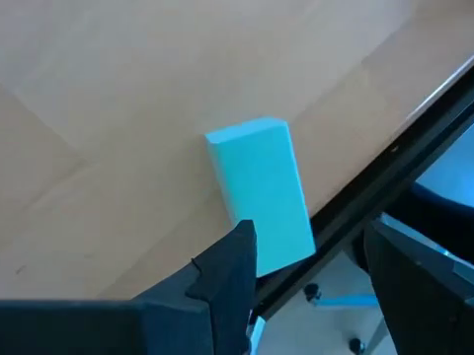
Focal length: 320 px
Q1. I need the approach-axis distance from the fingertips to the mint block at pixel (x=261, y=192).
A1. ~38 millimeters

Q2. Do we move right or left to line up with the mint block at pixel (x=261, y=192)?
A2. Left

